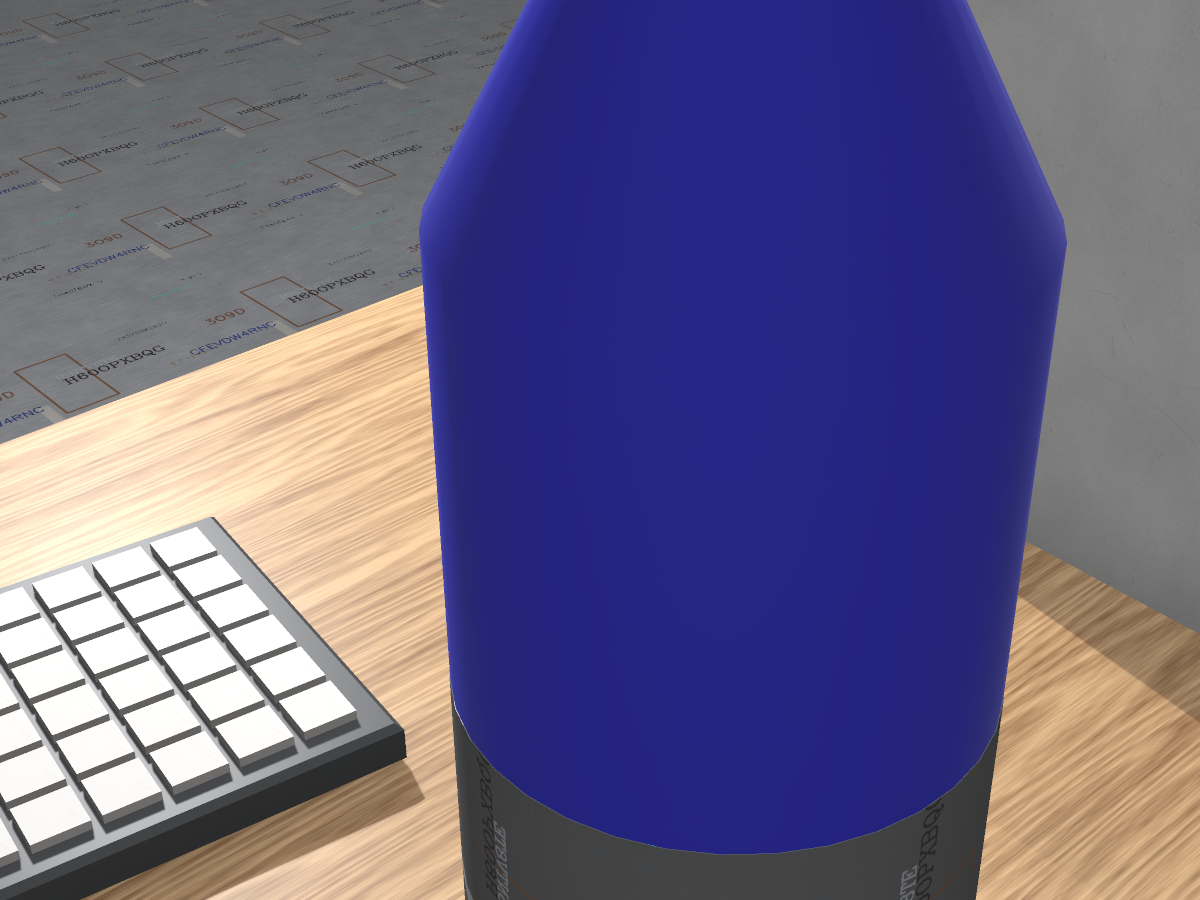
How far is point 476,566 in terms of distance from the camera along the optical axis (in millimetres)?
244

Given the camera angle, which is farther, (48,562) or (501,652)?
(48,562)

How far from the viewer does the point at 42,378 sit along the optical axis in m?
2.474

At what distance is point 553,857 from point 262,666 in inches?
10.29

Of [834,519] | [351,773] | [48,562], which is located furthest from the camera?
[48,562]

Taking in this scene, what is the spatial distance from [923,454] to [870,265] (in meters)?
0.026

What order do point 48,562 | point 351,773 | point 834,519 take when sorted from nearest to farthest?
1. point 834,519
2. point 351,773
3. point 48,562

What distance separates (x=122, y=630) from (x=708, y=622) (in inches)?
13.13

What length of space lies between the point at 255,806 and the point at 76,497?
188 mm

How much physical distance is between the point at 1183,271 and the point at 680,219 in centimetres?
33.3

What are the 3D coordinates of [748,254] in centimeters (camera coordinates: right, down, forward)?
(1.7, -2.3, 20.4)

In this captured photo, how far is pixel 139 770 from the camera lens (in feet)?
1.528

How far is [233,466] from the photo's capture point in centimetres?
62.8

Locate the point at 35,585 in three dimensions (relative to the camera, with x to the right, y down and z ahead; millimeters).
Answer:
(-173, 42, 538)

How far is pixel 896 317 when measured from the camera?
0.207 m

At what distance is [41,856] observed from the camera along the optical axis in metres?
0.443

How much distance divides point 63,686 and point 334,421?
0.184m

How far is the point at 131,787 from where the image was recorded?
1.509ft

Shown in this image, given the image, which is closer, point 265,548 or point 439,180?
point 439,180

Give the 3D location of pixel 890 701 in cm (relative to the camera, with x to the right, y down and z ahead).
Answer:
(3.9, 3.4, 23.6)

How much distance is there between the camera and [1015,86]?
522 millimetres

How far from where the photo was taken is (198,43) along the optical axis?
3723 mm

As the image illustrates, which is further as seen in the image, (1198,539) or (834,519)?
(1198,539)
